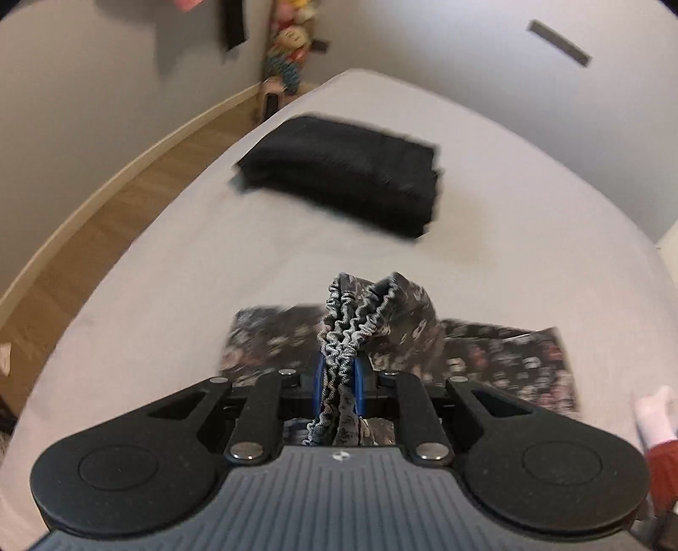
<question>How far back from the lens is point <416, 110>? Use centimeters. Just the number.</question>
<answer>80.2</answer>
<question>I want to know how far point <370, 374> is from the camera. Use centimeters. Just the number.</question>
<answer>10.4</answer>
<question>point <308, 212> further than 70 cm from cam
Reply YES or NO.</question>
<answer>NO.</answer>
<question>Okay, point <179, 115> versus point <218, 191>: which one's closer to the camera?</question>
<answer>point <218, 191></answer>
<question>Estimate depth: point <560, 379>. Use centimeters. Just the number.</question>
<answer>36.1</answer>
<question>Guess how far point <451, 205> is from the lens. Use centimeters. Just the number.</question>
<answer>53.7</answer>
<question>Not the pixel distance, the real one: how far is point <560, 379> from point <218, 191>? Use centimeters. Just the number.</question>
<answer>57.5</answer>
